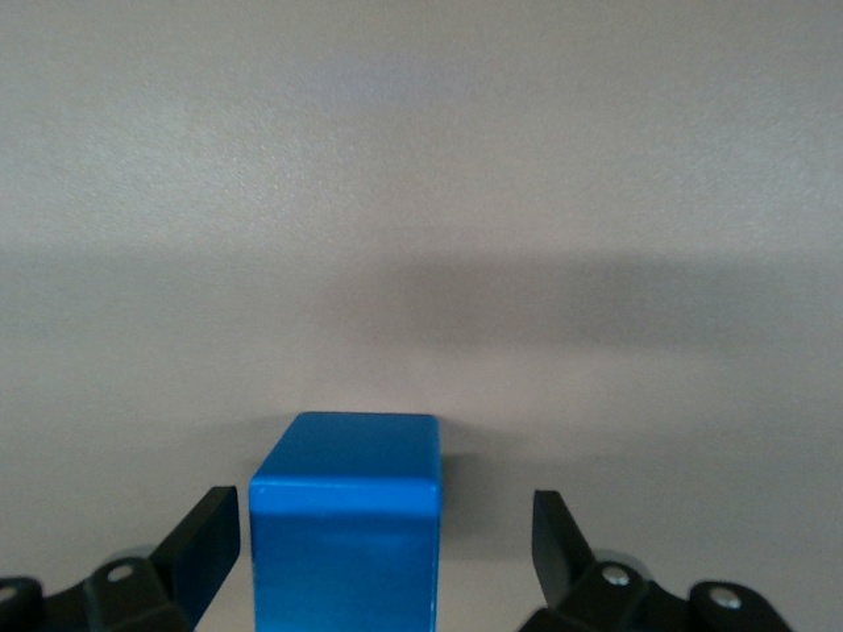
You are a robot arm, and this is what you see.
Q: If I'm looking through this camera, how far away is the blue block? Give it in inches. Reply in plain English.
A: Looking through the camera, the blue block is about 5.0 inches away.
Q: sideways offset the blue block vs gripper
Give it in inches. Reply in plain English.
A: I need to move sideways to line up with the blue block, and the move is 0.3 inches left.
